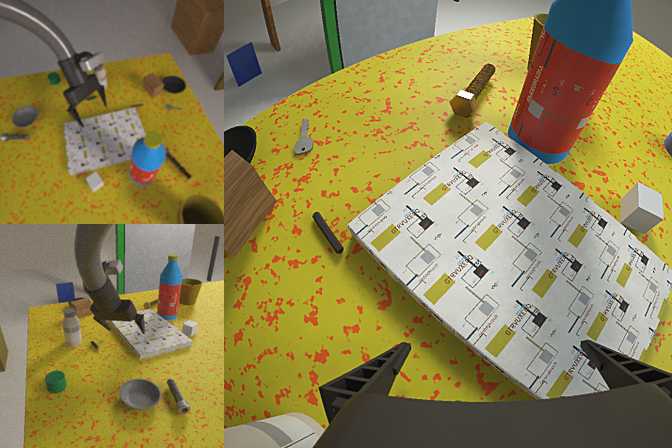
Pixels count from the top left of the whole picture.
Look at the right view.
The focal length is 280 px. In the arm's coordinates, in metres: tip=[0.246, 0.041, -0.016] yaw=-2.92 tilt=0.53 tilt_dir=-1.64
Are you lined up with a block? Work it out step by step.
Block: at (641, 208)
Spot straight below the gripper: (493, 349)
Gap right in the image ≈ 0.133 m
Gap up in the image ≈ 0.108 m
Image right, in the arm's axes = (cos(yaw), sin(yaw)) = (cos(-2.92), sin(-2.92)) = (-0.976, -0.220)
Image up, in the arm's axes = (-sin(yaw), cos(yaw)) = (0.220, -0.976)
Move = gap right × image right + gap up × image up = 0.133 × (-0.976, -0.220) + 0.108 × (0.220, -0.976) = (-0.106, -0.135) m
New position = tip + move = (0.246, 0.041) + (-0.106, -0.135) = (0.140, -0.094) m
Distance to move = √((-0.106)² + (-0.135)²) = 0.172 m
Lined up (within 0.02 m)? 0.172 ≥ 0.02, so no
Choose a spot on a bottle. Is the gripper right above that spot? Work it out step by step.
Bottle: at (571, 72)
Spot straight below the gripper: (493, 349)
Gap right in the image ≈ 0.043 m
Gap up in the image ≈ 0.171 m
Image right, in the arm's axes = (cos(yaw), sin(yaw)) = (cos(-2.92), sin(-2.92)) = (-0.976, -0.220)
Image up, in the arm's axes = (-sin(yaw), cos(yaw)) = (0.220, -0.976)
Move = gap right × image right + gap up × image up = 0.043 × (-0.976, -0.220) + 0.171 × (0.220, -0.976) = (-0.004, -0.176) m
New position = tip + move = (0.246, 0.041) + (-0.004, -0.176) = (0.242, -0.135) m
Distance to move = √((-0.004)² + (-0.176)²) = 0.176 m
Lined up (within 0.02 m)? 0.176 ≥ 0.02, so no
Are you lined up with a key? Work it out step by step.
Key: at (304, 140)
Spot straight below the gripper: (493, 349)
Gap right in the image ≈ -0.180 m
Gap up in the image ≈ 0.170 m
Image right, in the arm's axes = (cos(yaw), sin(yaw)) = (cos(-2.92), sin(-2.92)) = (-0.976, -0.220)
Image up, in the arm's axes = (-sin(yaw), cos(yaw)) = (0.220, -0.976)
Move = gap right × image right + gap up × image up = -0.180 × (-0.976, -0.220) + 0.170 × (0.220, -0.976) = (0.213, -0.126) m
New position = tip + move = (0.246, 0.041) + (0.213, -0.126) = (0.459, -0.085) m
Distance to move = √(0.213² + (-0.126)²) = 0.247 m
Lined up (within 0.02 m)? 0.247 ≥ 0.02, so no
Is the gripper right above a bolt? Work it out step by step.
Bolt: at (467, 100)
Spot straight below the gripper: (493, 349)
Gap right in the image ≈ -0.023 m
Gap up in the image ≈ 0.219 m
Image right, in the arm's axes = (cos(yaw), sin(yaw)) = (cos(-2.92), sin(-2.92)) = (-0.976, -0.220)
Image up, in the arm's axes = (-sin(yaw), cos(yaw)) = (0.220, -0.976)
Move = gap right × image right + gap up × image up = -0.023 × (-0.976, -0.220) + 0.219 × (0.220, -0.976) = (0.071, -0.209) m
New position = tip + move = (0.246, 0.041) + (0.071, -0.209) = (0.317, -0.168) m
Distance to move = √(0.071² + (-0.209)²) = 0.221 m
Lined up (within 0.02 m)? 0.221 ≥ 0.02, so no
